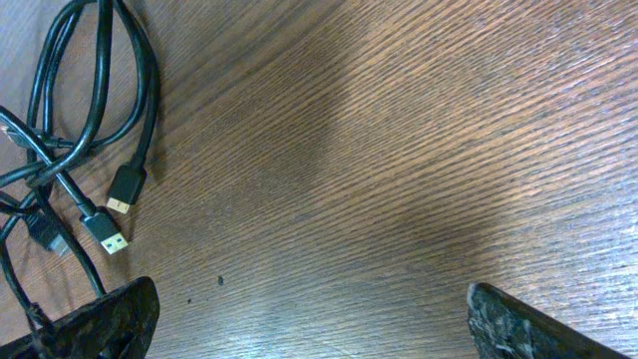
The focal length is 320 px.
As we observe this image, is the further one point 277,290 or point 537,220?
point 277,290

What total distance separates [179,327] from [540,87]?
0.213 m

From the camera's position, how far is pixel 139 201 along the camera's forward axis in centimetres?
20.6

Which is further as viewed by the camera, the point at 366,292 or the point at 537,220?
the point at 366,292

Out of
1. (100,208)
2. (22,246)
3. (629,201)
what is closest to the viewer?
(629,201)

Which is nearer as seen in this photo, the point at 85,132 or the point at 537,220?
the point at 537,220

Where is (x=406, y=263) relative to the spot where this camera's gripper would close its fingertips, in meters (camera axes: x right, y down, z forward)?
(0.035, -0.002, 0.030)

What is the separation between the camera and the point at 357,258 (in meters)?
0.134

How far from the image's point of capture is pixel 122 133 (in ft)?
0.664

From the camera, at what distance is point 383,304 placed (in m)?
0.130

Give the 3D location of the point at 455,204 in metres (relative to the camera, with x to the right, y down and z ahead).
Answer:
(0.050, 0.009, 0.115)

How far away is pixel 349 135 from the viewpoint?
0.134 meters

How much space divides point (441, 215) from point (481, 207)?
1.4cm

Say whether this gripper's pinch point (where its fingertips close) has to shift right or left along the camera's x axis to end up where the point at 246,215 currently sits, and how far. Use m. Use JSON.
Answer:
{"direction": "left", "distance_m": 0.035}

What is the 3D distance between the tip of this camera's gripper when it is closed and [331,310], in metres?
0.052

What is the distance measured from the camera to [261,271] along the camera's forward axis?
0.160m

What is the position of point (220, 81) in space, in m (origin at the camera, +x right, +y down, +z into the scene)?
(-0.050, -0.051, 0.168)

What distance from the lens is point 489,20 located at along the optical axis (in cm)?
10.8

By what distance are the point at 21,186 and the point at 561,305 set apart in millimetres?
395

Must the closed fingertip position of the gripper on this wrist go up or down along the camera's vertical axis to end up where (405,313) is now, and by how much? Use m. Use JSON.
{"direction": "down", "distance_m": 0.018}

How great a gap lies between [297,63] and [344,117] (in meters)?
0.035

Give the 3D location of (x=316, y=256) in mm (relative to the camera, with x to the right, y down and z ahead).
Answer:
(0, 35, 144)

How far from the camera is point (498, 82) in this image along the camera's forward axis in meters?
0.107

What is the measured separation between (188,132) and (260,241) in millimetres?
76

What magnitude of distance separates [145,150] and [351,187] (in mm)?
134

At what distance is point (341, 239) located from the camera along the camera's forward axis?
0.138m

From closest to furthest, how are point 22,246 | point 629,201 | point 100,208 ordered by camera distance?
point 629,201 → point 100,208 → point 22,246
